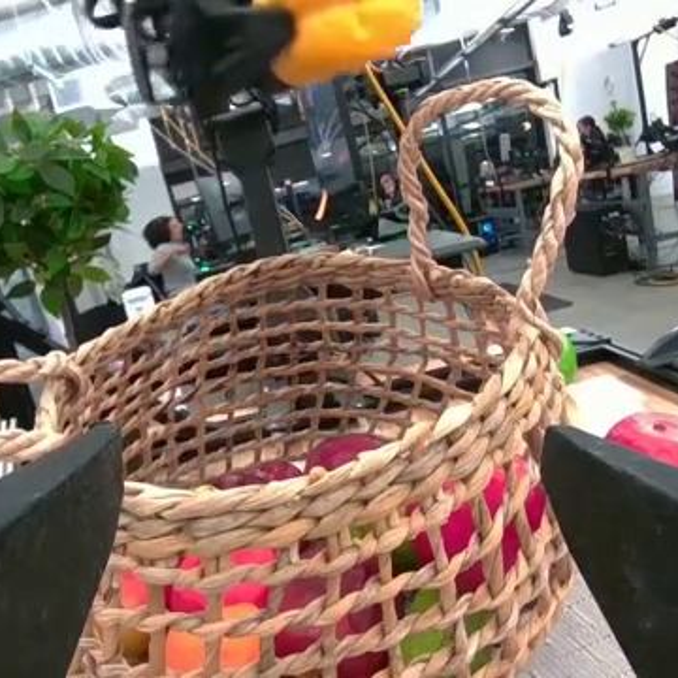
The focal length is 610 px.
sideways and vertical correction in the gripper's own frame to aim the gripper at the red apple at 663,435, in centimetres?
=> right by 23.6 cm and down by 14.0 cm
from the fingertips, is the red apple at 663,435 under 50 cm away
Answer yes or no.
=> yes
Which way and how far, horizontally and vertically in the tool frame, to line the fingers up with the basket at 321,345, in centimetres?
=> right by 1.5 cm and down by 11.4 cm
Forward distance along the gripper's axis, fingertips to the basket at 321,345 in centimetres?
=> approx. 35.4 cm
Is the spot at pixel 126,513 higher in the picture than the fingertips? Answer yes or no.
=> no
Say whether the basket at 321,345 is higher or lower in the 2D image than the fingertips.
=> higher
